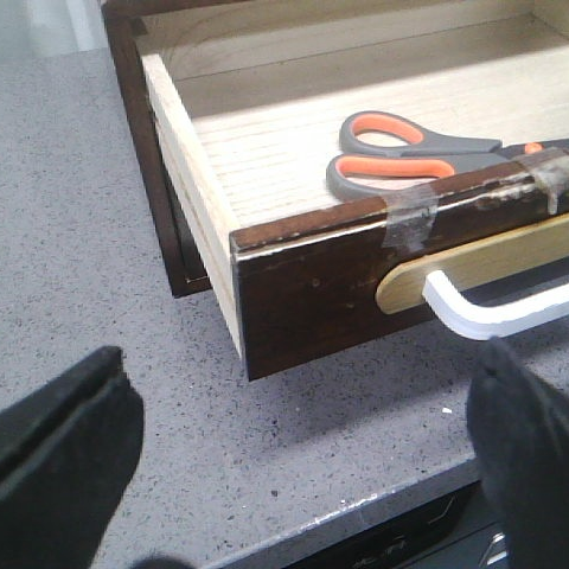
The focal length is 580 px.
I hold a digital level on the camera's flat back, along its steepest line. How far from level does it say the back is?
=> 43°
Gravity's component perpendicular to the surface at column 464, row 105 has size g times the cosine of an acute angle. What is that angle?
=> 2°
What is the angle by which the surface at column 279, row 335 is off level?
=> 89°
